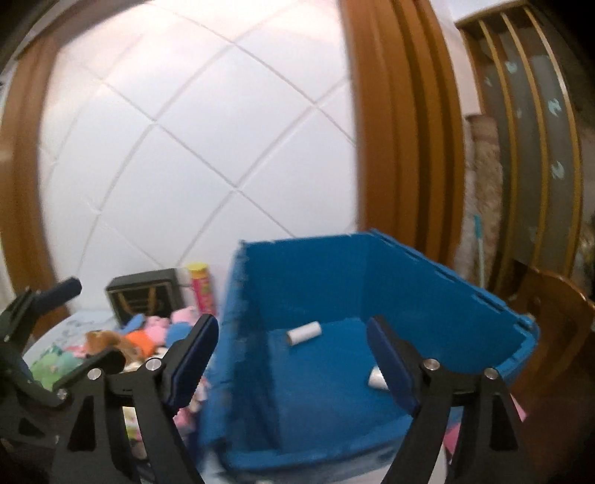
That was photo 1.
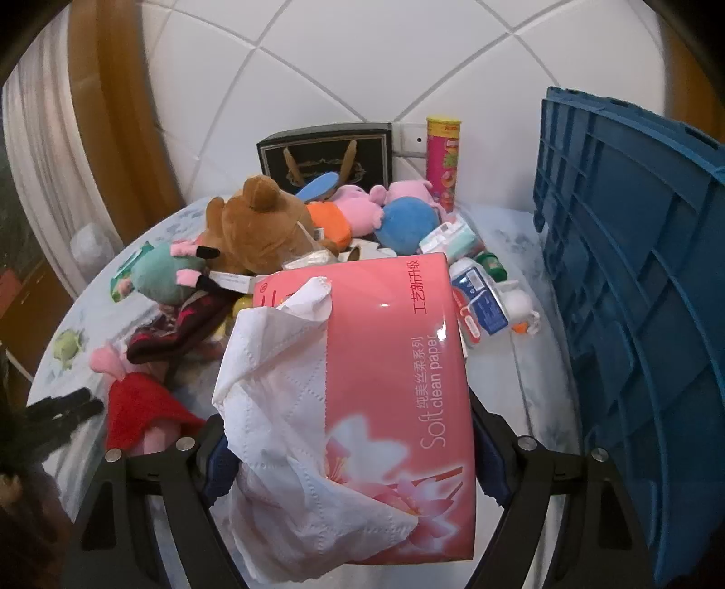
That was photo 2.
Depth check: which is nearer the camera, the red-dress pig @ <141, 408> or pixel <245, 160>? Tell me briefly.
The red-dress pig @ <141, 408>, I think.
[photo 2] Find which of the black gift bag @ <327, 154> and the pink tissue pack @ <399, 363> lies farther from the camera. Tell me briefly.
I think the black gift bag.
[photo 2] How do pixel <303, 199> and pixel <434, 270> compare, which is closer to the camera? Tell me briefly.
Pixel <434, 270> is nearer.
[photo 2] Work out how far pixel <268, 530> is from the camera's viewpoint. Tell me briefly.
Roughly 0.074 meters.
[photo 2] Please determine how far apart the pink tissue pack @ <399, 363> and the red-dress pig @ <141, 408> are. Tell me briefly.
0.257 meters
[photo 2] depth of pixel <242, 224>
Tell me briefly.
The camera is 0.276 meters from pixel <242, 224>.
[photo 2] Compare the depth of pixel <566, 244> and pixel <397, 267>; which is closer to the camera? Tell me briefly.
That's pixel <397, 267>.
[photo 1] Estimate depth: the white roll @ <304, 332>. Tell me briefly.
That's 0.647 meters.
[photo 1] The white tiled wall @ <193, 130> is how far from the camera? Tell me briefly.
The white tiled wall @ <193, 130> sits about 0.676 meters away.
